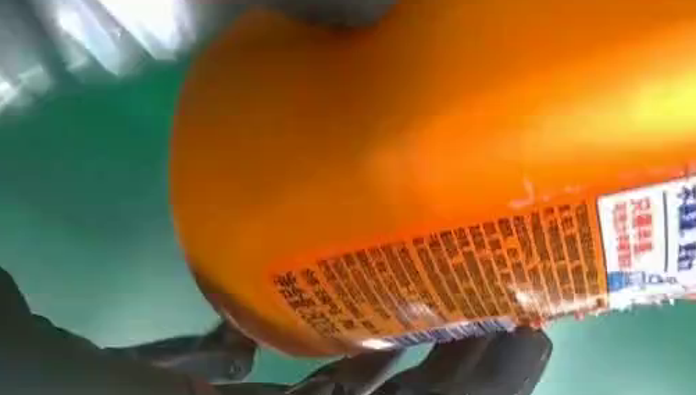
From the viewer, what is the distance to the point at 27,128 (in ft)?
0.64

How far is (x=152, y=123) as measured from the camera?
7.43 inches

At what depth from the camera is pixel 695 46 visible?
86mm

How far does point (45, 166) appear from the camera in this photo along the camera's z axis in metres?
0.21

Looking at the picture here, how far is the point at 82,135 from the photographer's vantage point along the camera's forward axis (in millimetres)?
196

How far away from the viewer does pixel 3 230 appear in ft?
0.82
